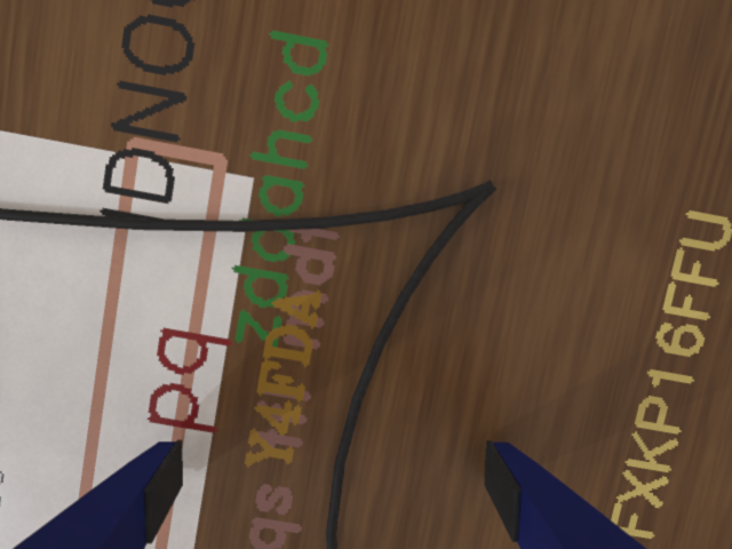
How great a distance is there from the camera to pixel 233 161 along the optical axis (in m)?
0.161

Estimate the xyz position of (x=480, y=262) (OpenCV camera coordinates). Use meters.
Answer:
(0.031, -0.003, 0.166)

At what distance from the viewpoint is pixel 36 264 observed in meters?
0.164

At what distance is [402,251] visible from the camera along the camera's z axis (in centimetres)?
16.5

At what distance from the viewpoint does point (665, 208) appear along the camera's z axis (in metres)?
0.165

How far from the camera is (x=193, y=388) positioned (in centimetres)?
16.9

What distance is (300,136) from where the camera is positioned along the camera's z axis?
161 mm

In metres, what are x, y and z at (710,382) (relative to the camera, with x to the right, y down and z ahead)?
(0.096, 0.030, 0.171)

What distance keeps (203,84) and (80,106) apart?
0.032 meters

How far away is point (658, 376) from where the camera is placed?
0.171 m

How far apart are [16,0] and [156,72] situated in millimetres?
38

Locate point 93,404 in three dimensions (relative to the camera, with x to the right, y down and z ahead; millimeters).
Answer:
(-74, 35, 169)

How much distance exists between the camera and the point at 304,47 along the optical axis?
6.23 inches

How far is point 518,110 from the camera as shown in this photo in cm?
16.1
